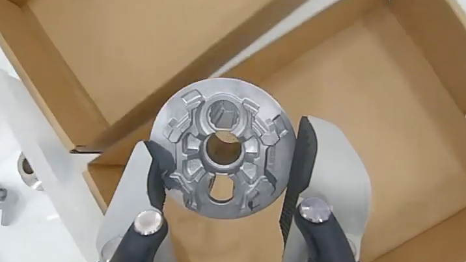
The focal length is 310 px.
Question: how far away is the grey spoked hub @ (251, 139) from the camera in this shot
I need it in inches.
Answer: Roughly 4.7 in

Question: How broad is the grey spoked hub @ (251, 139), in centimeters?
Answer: Roughly 4.8 cm

